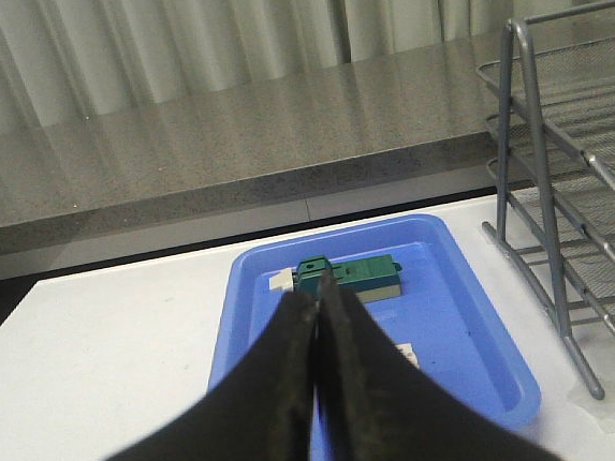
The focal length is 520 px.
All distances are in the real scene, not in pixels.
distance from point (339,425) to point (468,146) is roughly 65 cm
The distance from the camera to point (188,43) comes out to 123 cm.
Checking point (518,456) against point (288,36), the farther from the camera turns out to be point (288,36).
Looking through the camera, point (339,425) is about 8 cm away.
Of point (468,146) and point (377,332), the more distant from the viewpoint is point (468,146).
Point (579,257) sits 54 cm from the camera.
